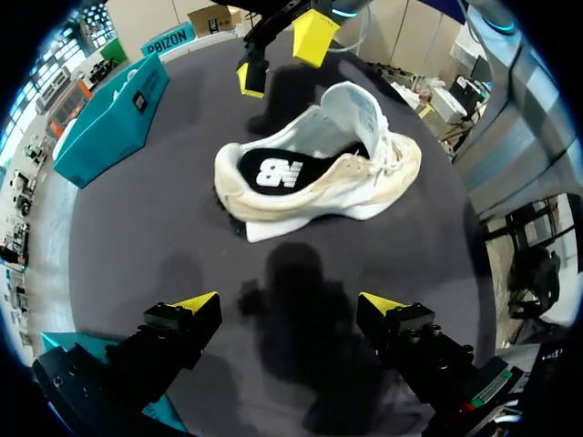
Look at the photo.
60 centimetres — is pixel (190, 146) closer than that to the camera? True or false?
True.
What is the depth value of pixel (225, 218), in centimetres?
25.9 centimetres.
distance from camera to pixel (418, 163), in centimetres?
21.8 centimetres.
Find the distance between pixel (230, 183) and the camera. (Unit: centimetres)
15.6 centimetres.
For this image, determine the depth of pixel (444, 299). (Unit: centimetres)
20.9 centimetres.
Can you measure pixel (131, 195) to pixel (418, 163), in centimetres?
49.8 centimetres.
